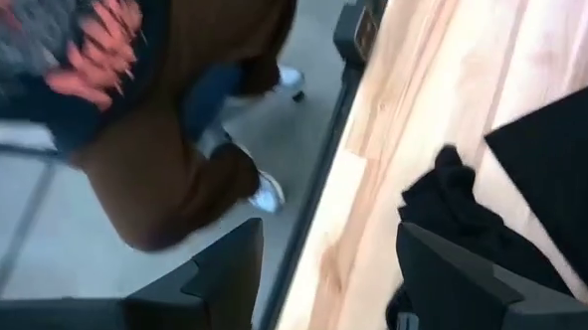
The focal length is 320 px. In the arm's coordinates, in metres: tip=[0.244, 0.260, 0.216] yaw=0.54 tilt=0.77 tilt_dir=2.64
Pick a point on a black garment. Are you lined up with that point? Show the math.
Black garment: at (555, 148)
Where the gripper would land if lowered vertically: (417, 260)
Error right in the picture: about 0.118 m
Error up in the picture: about 0.089 m
Picture right, in the arm's axes = (cos(yaw), sin(yaw)) = (cos(0.54), sin(0.54)) = (0.858, 0.514)
Picture up, in the arm's axes = (-sin(yaw), cos(yaw)) = (-0.514, 0.858)
Move = error right * picture right + error up * picture up = 0.118 * (0.858, 0.514) + 0.089 * (-0.514, 0.858) = (0.055, 0.137) m
New position = tip + move = (0.244, 0.260) + (0.055, 0.137) = (0.299, 0.397) m
Distance to move = sqrt(0.055^2 + 0.137^2) = 0.148 m
Lined up (within 0.02 m)? 0.148 >= 0.02, so no
